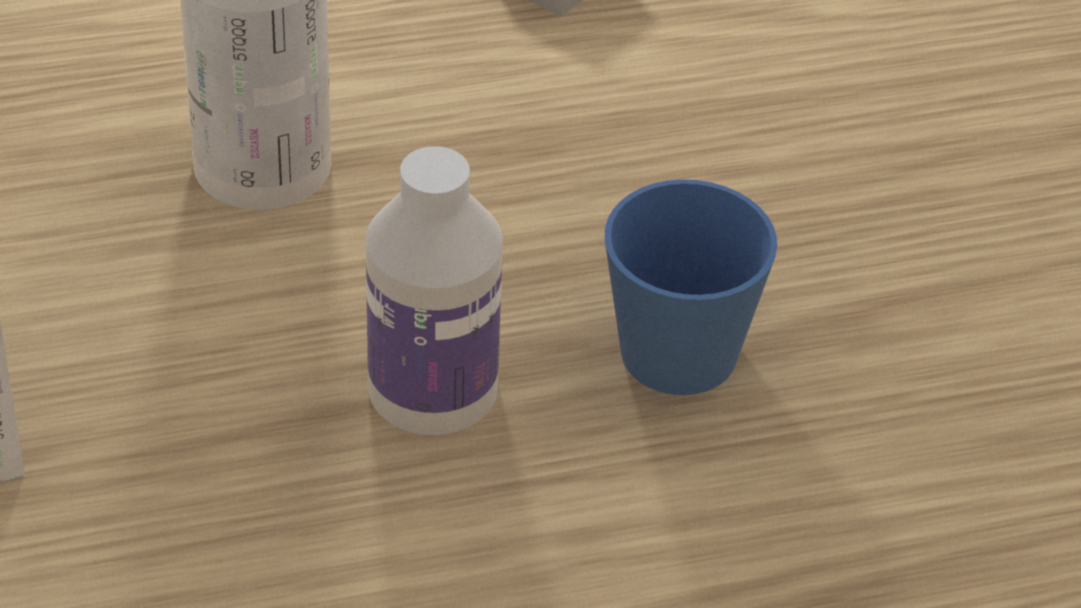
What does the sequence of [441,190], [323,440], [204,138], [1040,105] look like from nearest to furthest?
[441,190] → [323,440] → [204,138] → [1040,105]

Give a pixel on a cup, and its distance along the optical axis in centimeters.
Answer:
[686, 259], 126.0 centimeters

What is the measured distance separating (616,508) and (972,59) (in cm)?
37.8

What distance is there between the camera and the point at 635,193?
1229 mm

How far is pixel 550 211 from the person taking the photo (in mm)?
1328

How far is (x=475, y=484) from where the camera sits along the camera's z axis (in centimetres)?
120.0

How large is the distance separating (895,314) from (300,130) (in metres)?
0.303

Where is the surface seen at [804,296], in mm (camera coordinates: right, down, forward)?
(129, -4, 1292)

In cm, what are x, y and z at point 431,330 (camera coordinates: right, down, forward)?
(-4.8, 1.2, 117.1)

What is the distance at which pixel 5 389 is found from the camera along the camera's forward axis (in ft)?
3.779

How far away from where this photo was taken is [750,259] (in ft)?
4.054

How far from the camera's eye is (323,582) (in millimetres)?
1157

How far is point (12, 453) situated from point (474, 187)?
0.286 m

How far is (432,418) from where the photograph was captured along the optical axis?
3.977 feet

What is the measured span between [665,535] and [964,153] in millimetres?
308

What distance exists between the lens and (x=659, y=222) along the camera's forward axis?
124.5 cm

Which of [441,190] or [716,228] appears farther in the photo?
[716,228]

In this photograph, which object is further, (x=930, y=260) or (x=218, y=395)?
(x=930, y=260)
